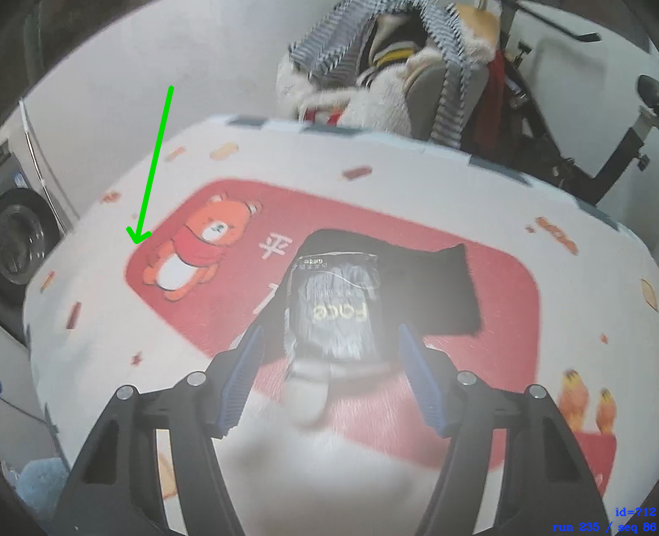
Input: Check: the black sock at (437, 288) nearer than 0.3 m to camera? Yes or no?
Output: yes
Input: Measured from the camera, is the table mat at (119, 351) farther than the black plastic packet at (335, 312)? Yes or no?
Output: yes
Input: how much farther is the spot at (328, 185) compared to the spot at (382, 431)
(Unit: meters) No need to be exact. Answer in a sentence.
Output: It's 0.14 m deeper.
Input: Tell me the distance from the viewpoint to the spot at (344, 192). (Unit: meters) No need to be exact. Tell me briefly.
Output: Roughly 0.26 m from the viewpoint.
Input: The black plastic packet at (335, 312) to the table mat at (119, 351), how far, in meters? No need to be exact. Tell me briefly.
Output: approx 0.19 m
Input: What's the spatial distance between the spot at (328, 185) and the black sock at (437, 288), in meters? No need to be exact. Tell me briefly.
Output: Roughly 0.16 m in a straight line.
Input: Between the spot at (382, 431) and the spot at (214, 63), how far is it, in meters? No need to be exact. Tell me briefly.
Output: roughly 1.05 m
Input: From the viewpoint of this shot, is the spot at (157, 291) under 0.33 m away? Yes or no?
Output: yes
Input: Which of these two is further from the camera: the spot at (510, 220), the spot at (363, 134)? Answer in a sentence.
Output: The spot at (363, 134) is more distant.
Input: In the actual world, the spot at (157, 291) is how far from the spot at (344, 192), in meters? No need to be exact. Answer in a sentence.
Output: My estimate is 0.20 m.
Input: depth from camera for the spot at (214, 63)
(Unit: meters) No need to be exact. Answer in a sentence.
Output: The camera is 0.64 m from the spot at (214, 63).
